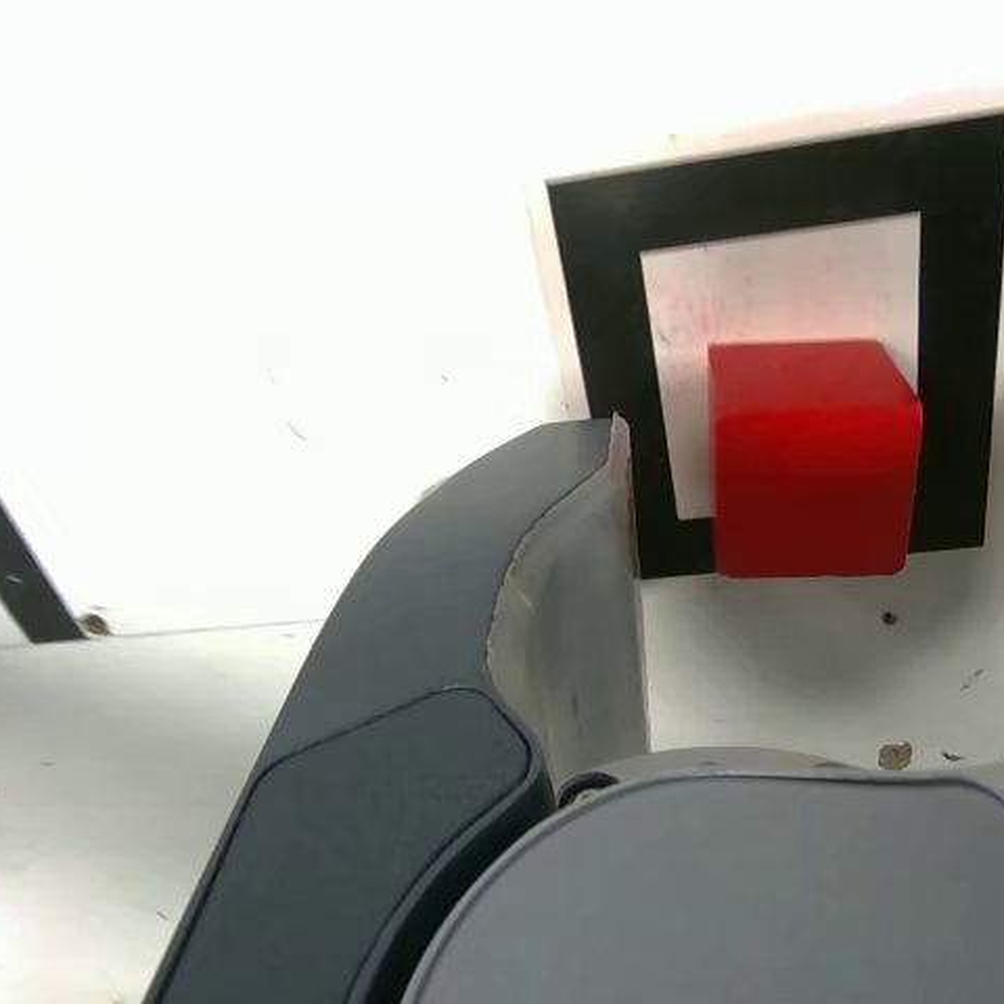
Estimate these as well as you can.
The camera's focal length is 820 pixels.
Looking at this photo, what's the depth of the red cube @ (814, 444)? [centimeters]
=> 16.1cm
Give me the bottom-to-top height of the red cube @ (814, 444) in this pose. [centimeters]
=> 4.1cm
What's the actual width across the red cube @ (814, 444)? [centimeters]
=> 4.0cm
